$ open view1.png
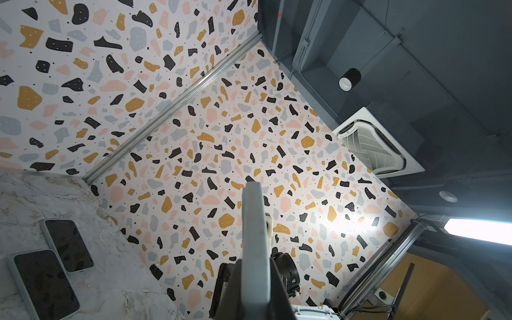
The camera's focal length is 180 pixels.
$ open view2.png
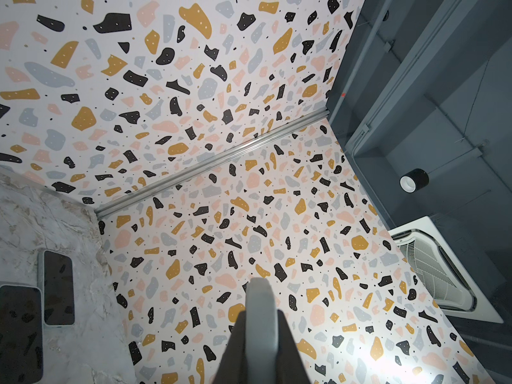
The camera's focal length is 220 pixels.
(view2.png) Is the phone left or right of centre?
left

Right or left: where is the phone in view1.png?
left

